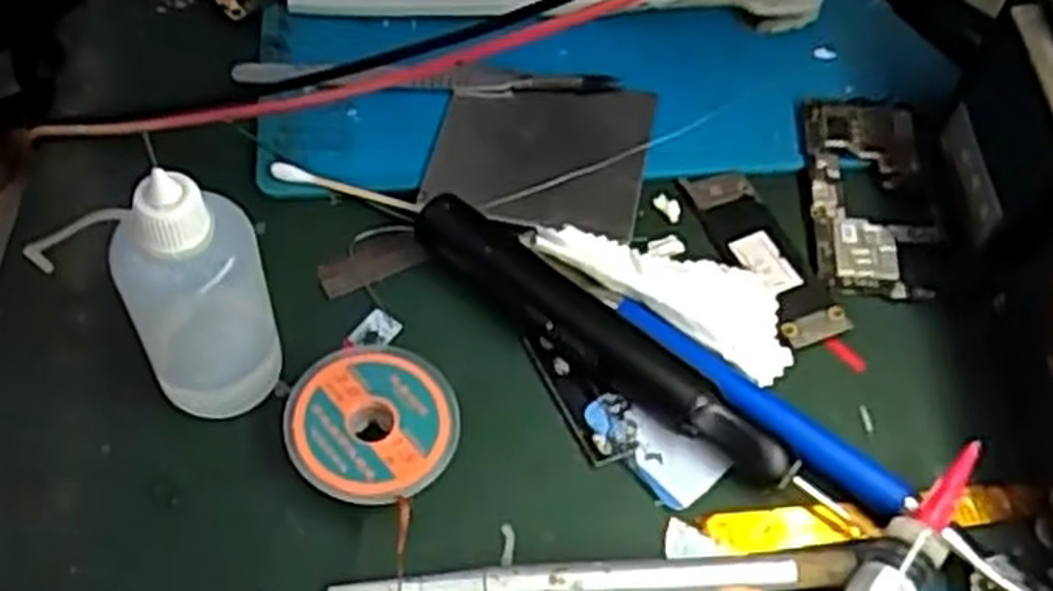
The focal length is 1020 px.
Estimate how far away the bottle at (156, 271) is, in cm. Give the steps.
Edges: (89, 213), (272, 392)
Real span across the view ≈ 6.7 cm
Apparent span = √((272 − 89)² + (392 − 213)²) = 256 px
Distance = focal length × real span / apparent span = 1020 × 6.7 / 256 = 26.7 cm
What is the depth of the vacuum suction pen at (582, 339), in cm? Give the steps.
Edges: (423, 206), (782, 484)
Real span across the view ≈ 12.7 cm
Apparent span = √((782 − 423)² + (484 − 206)²) = 454 px
Distance = focal length × real span / apparent span = 1020 × 12.7 / 454 = 28.5 cm
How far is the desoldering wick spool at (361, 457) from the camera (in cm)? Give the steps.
Edges: (283, 425), (460, 425)
Real span across the view ≈ 4.8 cm
Apparent span = 460 − 283 = 177 px
Distance = focal length × real span / apparent span = 1020 × 4.8 / 177 = 27.7 cm
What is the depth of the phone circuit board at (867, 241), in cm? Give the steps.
Edges: (872, 103), (872, 295)
Real span across the view ≈ 5.9 cm
Apparent span = 295 − 103 = 192 px
Distance = focal length × real span / apparent span = 1020 × 5.9 / 192 = 31.3 cm
